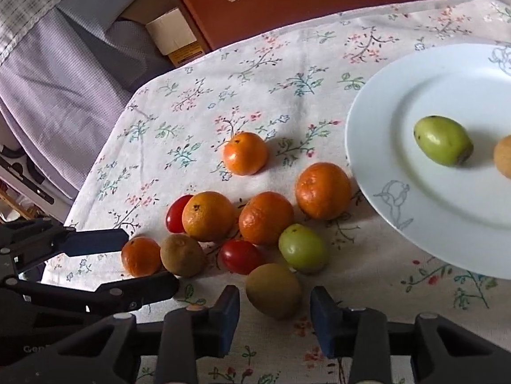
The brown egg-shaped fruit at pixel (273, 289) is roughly 3 centimeters across.
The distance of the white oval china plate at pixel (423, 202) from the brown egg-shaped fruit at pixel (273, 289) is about 9 centimeters.
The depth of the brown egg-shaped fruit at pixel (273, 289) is 16 centimeters.
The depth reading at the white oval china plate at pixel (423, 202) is 17 centimeters.
